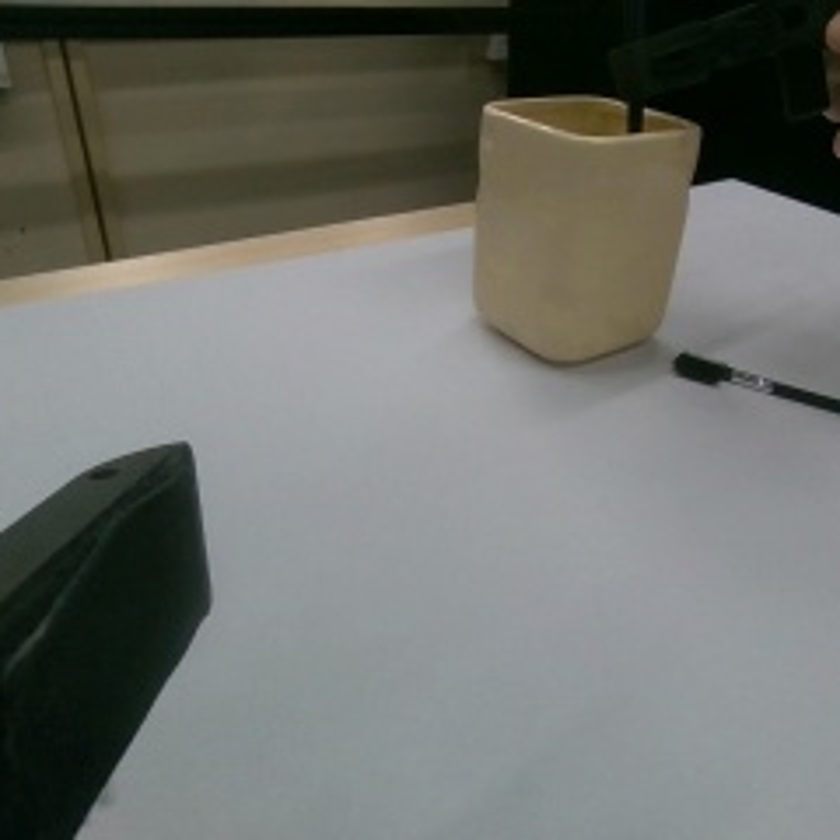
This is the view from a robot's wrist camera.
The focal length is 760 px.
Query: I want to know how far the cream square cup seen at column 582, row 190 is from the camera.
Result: 321 millimetres
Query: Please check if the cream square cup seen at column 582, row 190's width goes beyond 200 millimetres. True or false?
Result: false
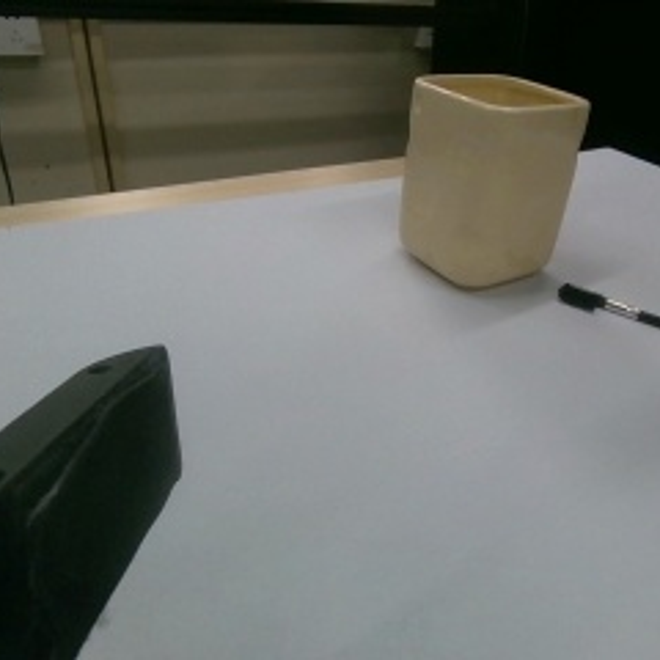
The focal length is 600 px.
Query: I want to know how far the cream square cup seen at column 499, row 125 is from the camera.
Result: 304 millimetres
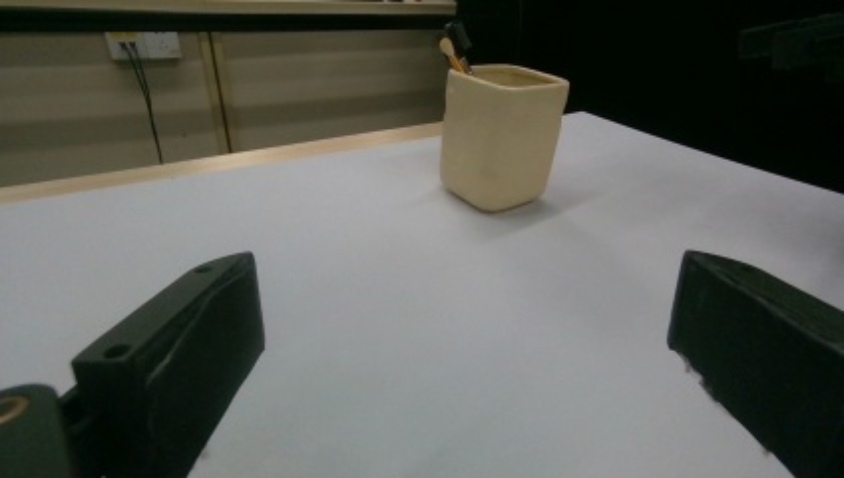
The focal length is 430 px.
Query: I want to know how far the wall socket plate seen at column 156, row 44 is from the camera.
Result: 1204 millimetres
